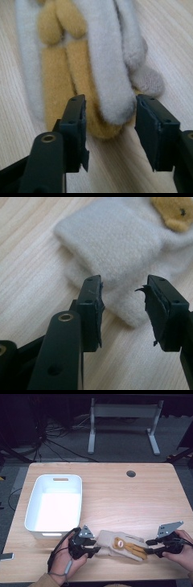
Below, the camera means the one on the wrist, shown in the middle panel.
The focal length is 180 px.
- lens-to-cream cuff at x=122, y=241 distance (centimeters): 13.7
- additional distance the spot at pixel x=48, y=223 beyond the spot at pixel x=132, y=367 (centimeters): 3.8
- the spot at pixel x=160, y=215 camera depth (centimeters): 15.3
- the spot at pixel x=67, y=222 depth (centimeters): 14.6
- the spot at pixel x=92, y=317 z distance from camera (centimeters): 8.0
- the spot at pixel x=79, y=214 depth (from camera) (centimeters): 14.9
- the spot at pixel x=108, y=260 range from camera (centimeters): 12.9
